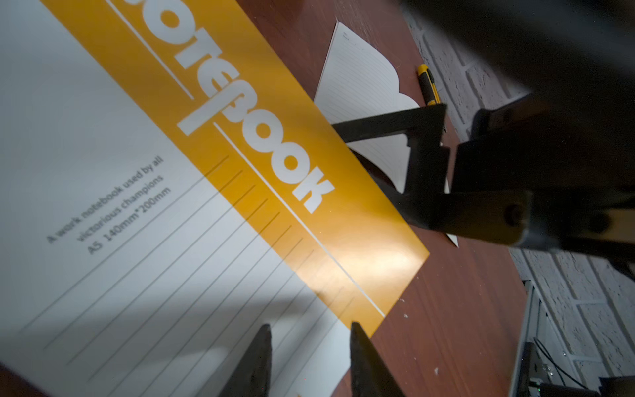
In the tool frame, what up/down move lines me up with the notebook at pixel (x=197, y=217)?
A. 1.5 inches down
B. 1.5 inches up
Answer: B
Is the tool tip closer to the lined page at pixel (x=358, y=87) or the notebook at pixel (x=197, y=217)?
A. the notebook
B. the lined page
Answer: A
